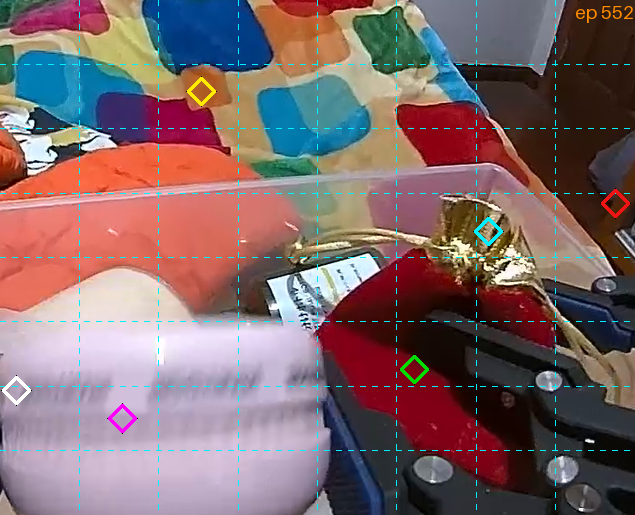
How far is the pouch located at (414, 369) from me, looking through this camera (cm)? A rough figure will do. 16
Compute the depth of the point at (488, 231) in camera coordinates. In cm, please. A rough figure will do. 15
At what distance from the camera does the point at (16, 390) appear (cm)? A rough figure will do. 7
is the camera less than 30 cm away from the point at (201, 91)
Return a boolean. false
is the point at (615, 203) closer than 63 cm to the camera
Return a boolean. false
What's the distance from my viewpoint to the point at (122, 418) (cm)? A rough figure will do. 7
